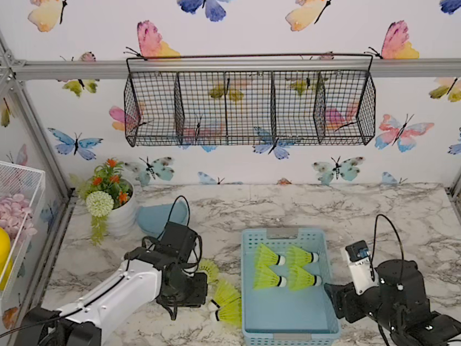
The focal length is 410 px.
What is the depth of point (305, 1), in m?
0.868
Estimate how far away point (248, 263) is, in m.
1.069
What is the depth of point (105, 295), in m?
0.549
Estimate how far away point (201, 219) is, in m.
1.167
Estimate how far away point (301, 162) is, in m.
1.208
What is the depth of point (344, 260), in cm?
75.8
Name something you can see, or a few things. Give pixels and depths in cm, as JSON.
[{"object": "white pot with artificial plant", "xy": [109, 195], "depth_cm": 102.5}, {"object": "pink flower bundle", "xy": [13, 212], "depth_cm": 70.4}]
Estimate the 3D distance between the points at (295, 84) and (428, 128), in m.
0.412
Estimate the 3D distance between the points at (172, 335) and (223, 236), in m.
0.318
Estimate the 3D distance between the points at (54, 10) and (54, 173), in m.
0.455
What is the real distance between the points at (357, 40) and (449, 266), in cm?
60.8
